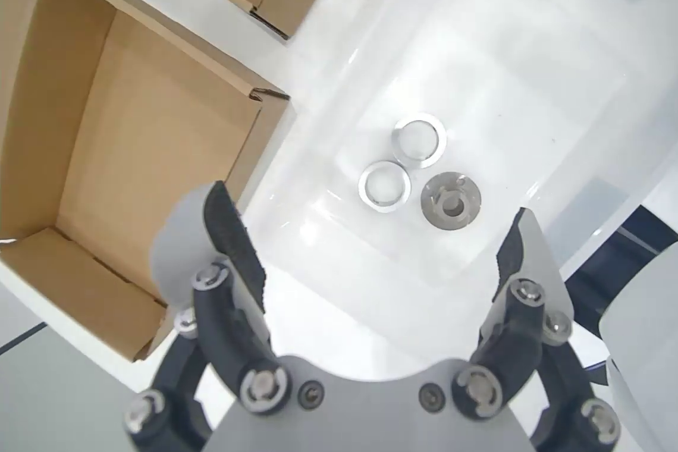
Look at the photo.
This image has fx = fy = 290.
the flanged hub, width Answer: 55 millimeters.
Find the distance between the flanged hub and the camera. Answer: 259 millimeters.
